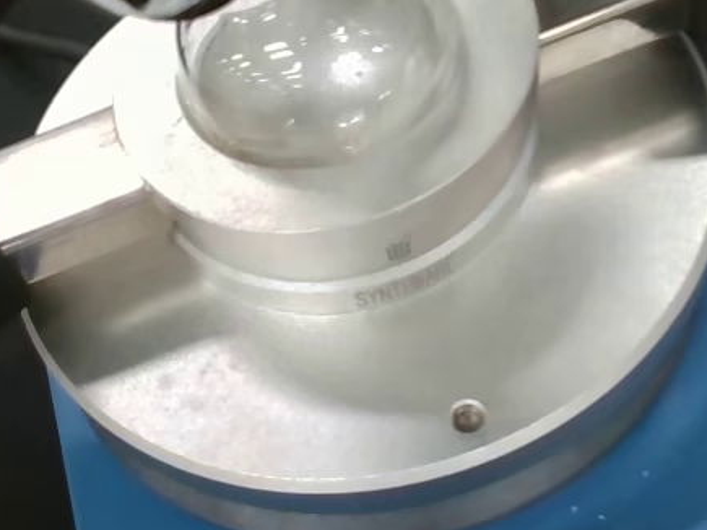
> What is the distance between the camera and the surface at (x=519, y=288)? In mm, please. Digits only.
181
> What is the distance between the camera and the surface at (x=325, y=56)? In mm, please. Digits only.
171
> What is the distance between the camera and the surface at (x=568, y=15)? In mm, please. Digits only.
185
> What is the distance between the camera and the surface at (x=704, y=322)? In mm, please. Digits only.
207
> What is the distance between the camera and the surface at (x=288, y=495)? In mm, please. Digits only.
169
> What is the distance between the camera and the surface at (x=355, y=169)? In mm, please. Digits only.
171
